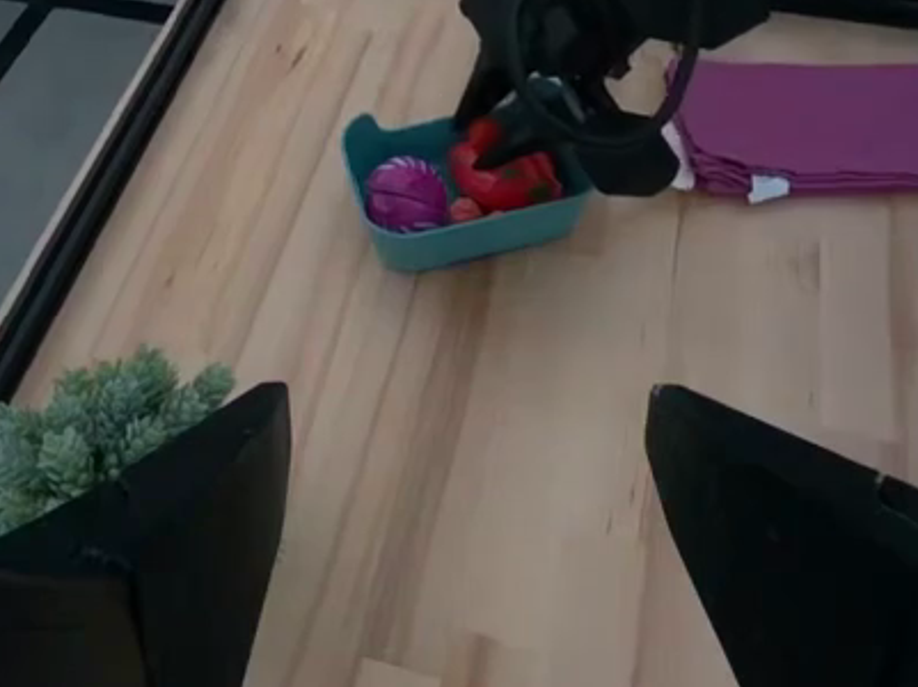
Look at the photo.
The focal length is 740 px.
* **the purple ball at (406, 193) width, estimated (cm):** 5.2
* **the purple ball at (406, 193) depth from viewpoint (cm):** 46.4
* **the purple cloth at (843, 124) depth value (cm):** 52.2
